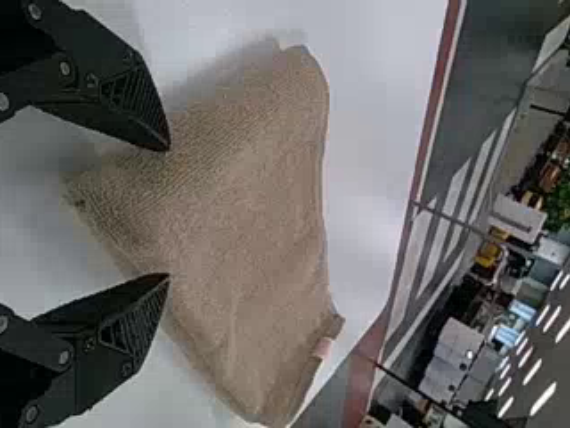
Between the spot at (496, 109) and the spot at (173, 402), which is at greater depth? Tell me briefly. The spot at (496, 109) is the farther one.
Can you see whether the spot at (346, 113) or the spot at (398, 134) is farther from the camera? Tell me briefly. My answer is the spot at (398, 134).
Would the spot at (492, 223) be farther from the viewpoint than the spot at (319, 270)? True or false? true
